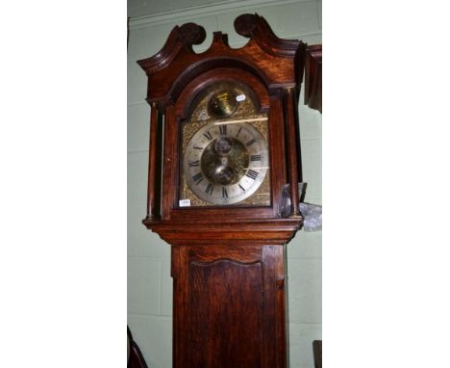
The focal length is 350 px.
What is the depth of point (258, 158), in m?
1.166
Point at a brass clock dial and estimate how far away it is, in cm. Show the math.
Pixel: (225, 162)
Edge pixels: (190, 189), (261, 135)
Size in the image = sqrt((261 - 190)^2 + (189 - 135)^2) = 89 px
Physical size: about 30.0 cm
Distance from the camera = focal length * physical size / size in the image = 350 * 30.0 / 89 = 118.0 cm
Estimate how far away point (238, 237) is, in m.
1.102
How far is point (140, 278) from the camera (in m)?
1.598
